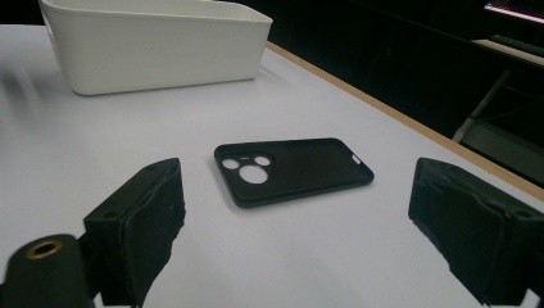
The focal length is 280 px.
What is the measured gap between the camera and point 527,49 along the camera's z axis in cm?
112.9

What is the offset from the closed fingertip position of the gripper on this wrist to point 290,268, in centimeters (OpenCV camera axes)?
(0.5, 7.8, 9.2)

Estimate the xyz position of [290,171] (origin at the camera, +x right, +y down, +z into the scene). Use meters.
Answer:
(0.020, 0.018, 0.292)

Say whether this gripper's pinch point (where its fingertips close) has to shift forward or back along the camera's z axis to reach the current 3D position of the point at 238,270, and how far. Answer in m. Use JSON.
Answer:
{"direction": "forward", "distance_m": 0.082}

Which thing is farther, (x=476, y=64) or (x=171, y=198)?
(x=476, y=64)

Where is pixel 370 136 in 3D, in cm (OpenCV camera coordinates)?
(14.2, -2.5, 40.1)

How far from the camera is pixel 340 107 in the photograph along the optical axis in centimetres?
45.9

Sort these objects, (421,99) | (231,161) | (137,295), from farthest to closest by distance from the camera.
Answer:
1. (421,99)
2. (231,161)
3. (137,295)

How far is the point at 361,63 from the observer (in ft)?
5.056

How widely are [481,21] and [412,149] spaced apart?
156.3 cm

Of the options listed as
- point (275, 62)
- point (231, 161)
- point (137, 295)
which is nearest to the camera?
point (137, 295)

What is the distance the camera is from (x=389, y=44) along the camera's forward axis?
1.450 metres

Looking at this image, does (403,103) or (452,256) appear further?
(403,103)

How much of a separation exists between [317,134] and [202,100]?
0.160 m

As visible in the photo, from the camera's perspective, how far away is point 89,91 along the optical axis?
313 mm

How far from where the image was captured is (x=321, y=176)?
29.6cm

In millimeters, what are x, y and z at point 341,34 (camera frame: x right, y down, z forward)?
(380, -646, 1500)

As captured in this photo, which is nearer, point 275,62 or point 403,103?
point 275,62

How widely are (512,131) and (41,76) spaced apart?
6.697 feet

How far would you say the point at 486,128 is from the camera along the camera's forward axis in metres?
1.465

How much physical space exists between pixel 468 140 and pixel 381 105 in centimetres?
130.9

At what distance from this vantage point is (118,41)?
299 mm

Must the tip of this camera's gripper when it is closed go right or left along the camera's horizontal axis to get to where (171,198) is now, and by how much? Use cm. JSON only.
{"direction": "left", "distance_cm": 3.9}

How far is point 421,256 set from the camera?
0.242 metres

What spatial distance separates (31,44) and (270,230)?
42.6 cm

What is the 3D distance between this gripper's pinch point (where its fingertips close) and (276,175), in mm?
170

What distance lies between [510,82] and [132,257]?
1.843 m
